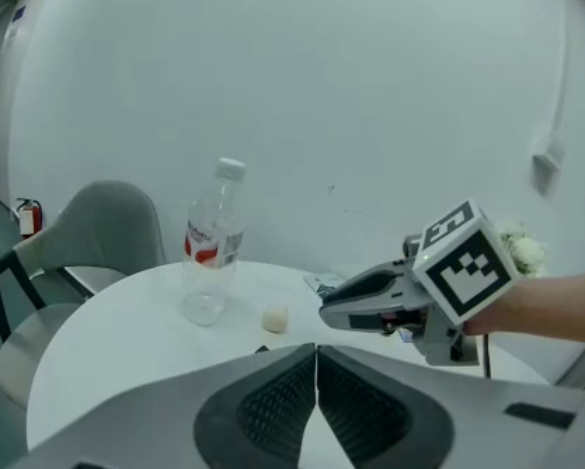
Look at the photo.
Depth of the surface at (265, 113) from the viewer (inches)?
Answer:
19.2
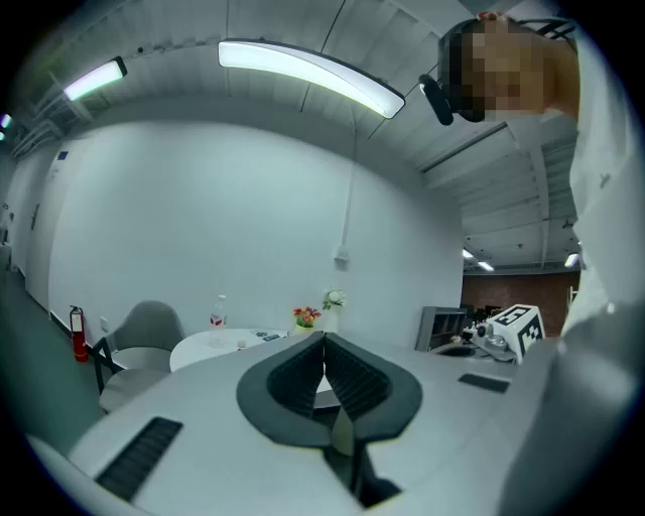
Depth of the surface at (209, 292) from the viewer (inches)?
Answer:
31.3
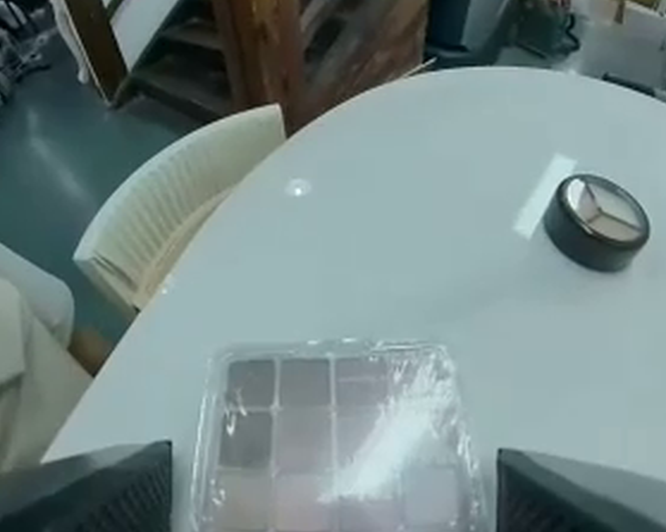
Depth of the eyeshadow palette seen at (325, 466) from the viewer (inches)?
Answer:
4.2
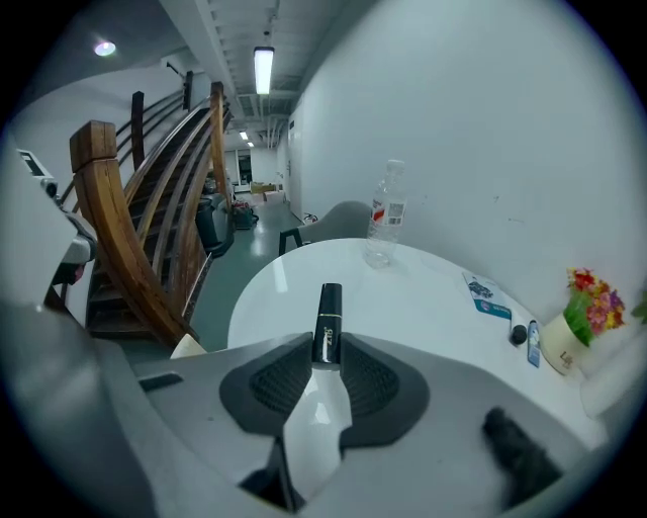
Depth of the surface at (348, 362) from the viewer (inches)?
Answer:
3.7
